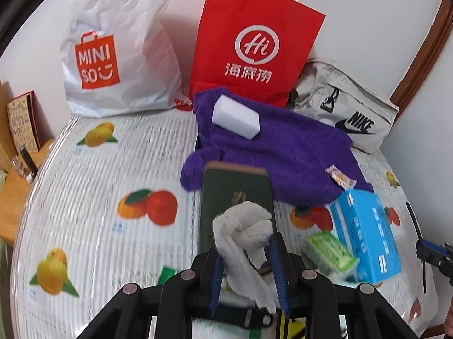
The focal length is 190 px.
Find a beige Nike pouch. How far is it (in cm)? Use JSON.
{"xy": [345, 112], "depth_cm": 40.3}
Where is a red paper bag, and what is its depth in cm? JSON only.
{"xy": [254, 46], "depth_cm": 29.3}
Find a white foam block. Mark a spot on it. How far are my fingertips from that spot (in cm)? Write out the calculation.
Where the fingertips would meet: pixel (247, 239), depth ≈ 13.1 cm
White foam block: pixel (235, 121), depth ≈ 30.8 cm
Ahead = object depth − fingertip depth = 30.8 − 13.1 = 17.7 cm
Right of the fingertips ≈ -1.9 cm
Down from the fingertips ≈ -14.8 cm
Total distance = √(ahead² + right² + down²) = √(17.7² + (-1.9)² + (-14.8)²) = 23.2 cm
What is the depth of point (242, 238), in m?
0.112
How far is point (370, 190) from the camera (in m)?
0.332
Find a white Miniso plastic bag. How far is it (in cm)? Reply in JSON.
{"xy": [118, 52], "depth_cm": 17.9}
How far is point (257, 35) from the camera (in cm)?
27.3
